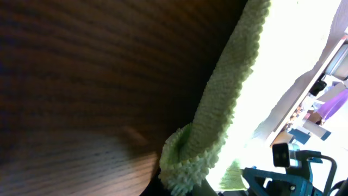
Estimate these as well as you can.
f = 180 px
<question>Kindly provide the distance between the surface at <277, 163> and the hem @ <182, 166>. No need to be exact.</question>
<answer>32 centimetres</answer>
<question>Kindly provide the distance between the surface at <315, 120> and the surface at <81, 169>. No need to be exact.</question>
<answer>193 centimetres</answer>
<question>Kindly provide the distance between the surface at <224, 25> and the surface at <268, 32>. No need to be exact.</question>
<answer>2 centimetres</answer>
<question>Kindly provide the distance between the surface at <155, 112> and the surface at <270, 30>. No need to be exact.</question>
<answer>6 centimetres</answer>
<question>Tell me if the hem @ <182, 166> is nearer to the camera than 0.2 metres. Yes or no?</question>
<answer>yes</answer>
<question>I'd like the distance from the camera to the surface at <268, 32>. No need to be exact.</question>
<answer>7 centimetres</answer>
